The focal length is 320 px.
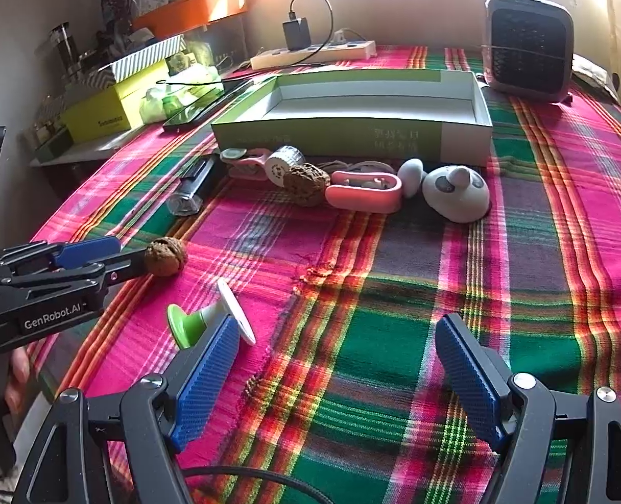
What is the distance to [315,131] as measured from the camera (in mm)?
235

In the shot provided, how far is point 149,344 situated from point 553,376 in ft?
0.668

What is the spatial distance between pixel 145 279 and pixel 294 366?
0.124 meters

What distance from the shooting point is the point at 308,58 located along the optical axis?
515 mm

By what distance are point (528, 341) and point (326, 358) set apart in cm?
9.4

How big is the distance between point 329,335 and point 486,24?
1.249 ft

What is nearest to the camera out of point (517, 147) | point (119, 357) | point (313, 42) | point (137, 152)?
point (119, 357)

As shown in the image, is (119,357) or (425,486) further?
(119,357)

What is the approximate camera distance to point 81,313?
0.124m

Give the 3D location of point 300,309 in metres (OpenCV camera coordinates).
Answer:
(-0.005, 0.029, 0.155)

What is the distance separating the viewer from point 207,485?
100 millimetres

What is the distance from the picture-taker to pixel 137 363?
0.149m

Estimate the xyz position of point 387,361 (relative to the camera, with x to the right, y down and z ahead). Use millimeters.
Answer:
(33, 48, 127)

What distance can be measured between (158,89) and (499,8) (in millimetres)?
503

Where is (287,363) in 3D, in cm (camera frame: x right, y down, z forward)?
(-1.1, 5.1, 13.7)

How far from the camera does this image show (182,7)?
47.5cm

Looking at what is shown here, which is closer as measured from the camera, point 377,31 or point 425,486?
point 425,486

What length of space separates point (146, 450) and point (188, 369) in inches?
1.25

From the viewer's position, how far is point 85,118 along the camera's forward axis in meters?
0.500

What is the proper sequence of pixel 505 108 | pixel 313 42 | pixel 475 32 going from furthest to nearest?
pixel 313 42, pixel 475 32, pixel 505 108

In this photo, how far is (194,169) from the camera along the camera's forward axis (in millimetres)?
243

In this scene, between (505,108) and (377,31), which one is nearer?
(505,108)

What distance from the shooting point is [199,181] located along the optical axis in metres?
0.236
